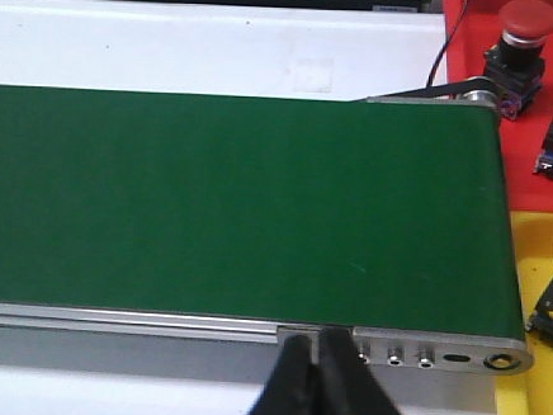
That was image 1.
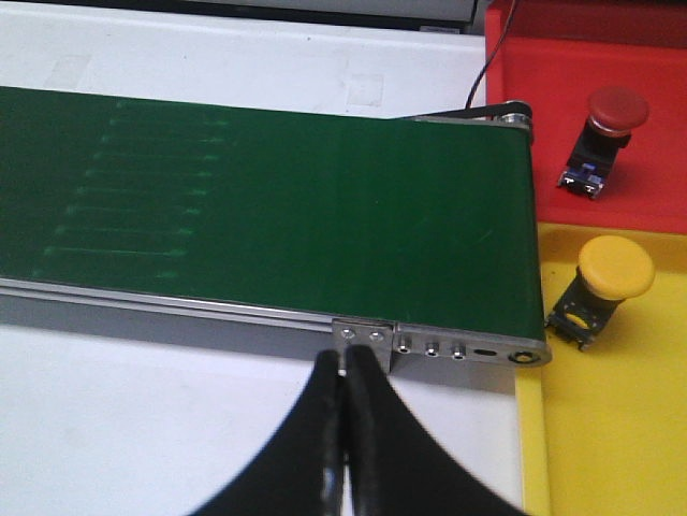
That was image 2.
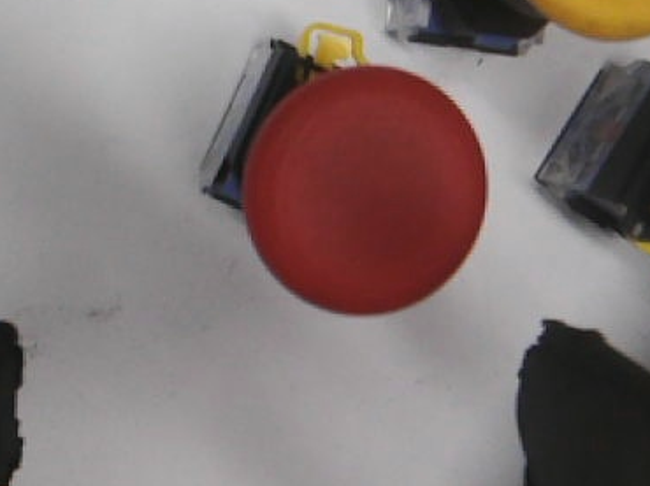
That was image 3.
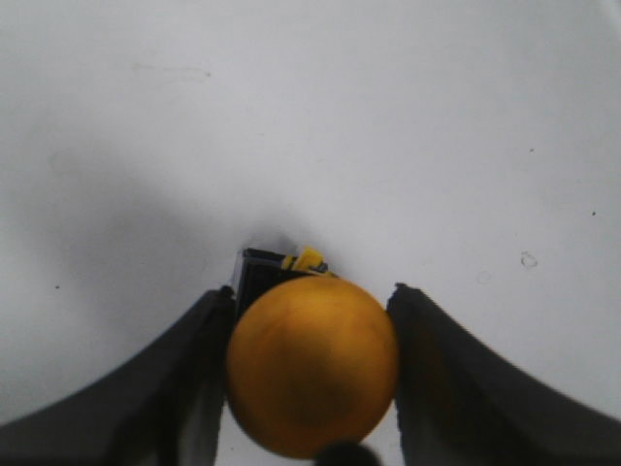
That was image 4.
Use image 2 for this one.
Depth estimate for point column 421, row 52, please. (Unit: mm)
approx. 503 millimeters
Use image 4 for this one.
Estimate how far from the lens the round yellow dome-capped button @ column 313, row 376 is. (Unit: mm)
approx. 100 millimeters
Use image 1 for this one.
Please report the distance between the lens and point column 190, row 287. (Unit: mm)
approx. 298 millimeters
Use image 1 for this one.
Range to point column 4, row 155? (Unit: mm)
approx. 363 millimeters
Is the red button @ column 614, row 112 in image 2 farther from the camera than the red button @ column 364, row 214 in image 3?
yes
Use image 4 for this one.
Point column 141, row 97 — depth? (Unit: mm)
approx. 158 millimeters
